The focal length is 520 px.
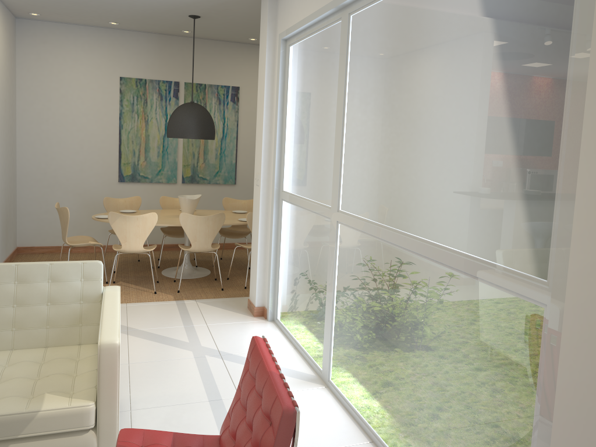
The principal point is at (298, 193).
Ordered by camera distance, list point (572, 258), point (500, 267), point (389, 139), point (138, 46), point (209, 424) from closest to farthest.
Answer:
point (572, 258) < point (500, 267) < point (389, 139) < point (209, 424) < point (138, 46)

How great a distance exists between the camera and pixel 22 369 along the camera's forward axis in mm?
2757

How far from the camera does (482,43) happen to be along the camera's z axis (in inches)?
85.7

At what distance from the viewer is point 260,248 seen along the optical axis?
501 centimetres

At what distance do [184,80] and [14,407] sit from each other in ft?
19.3

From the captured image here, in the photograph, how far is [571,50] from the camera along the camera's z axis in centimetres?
174

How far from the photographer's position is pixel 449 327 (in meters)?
2.36

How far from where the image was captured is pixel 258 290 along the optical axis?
16.6ft

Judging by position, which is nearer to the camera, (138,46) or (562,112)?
(562,112)

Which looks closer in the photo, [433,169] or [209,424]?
[433,169]

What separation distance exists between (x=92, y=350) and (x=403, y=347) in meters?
1.79

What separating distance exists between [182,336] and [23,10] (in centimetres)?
469

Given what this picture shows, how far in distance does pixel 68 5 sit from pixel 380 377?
551 cm

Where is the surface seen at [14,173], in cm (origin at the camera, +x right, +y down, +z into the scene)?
(-379, -27, 688)

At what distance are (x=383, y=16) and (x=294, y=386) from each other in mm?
2544

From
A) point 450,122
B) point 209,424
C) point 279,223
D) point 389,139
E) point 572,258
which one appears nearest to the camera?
point 572,258

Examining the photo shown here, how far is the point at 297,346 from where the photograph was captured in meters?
4.32

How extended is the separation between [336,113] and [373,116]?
54 cm

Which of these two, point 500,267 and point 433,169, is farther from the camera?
point 433,169

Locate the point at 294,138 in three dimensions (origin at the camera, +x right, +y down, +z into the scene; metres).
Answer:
(-0.03, -0.48, 4.50)

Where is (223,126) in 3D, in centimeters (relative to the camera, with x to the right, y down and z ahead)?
(-114, -102, 787)

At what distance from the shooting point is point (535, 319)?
6.16 feet

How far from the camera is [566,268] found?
1670 millimetres
